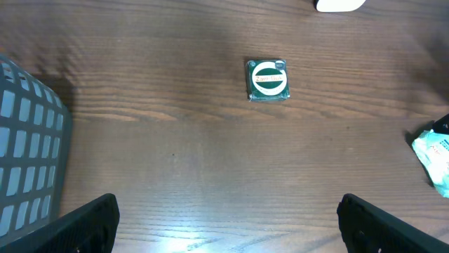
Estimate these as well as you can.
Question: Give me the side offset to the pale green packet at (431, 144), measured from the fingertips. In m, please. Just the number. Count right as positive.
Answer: +0.33

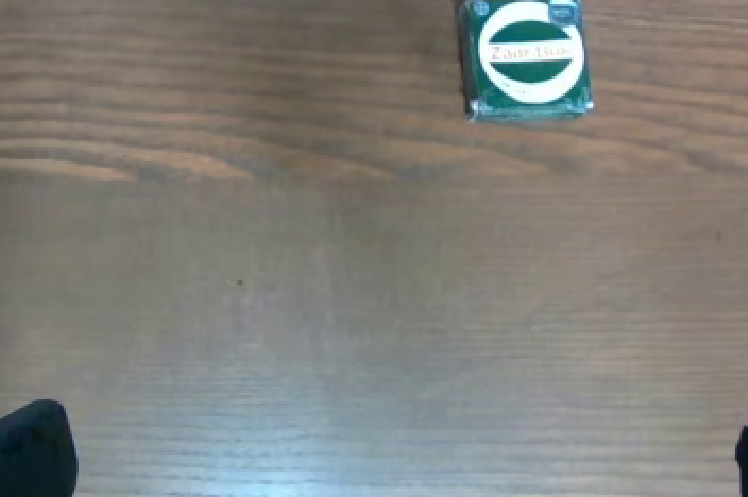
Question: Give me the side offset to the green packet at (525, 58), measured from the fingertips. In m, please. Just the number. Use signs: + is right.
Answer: +0.07

